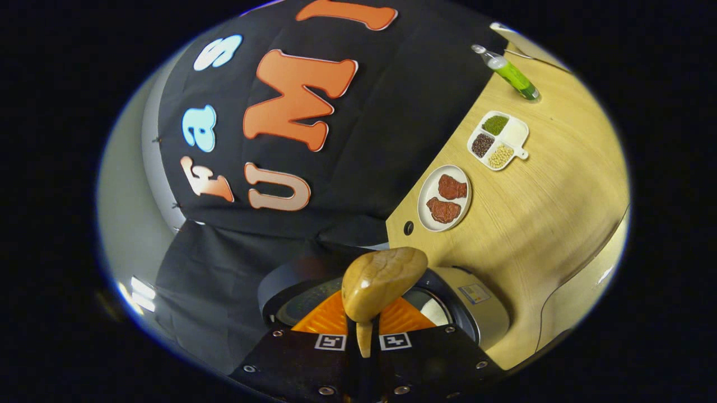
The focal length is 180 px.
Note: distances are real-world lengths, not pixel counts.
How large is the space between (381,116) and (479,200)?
40.3 cm

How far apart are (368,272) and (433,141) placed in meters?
0.625

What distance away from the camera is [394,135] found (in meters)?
0.558

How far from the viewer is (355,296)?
0.083 metres

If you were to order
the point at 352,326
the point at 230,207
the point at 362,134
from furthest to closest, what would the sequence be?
1. the point at 230,207
2. the point at 362,134
3. the point at 352,326

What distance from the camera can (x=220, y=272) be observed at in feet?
2.709

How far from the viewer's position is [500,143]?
31.3 centimetres

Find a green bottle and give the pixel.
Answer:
[512,73]

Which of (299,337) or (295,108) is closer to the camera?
(299,337)

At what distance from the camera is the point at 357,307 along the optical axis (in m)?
0.084

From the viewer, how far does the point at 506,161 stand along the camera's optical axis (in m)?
0.296

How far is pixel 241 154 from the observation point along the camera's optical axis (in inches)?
22.12

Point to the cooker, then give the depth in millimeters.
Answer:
(476, 308), 167 millimeters

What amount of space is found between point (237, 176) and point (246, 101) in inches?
14.75

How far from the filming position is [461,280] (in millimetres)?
237

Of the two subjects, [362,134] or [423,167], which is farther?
[423,167]

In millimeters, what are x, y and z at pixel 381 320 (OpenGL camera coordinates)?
(13, -78, -87)

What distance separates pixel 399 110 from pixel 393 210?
53.0cm

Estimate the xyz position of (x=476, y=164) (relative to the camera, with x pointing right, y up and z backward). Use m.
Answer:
(0.323, 0.128, -0.411)
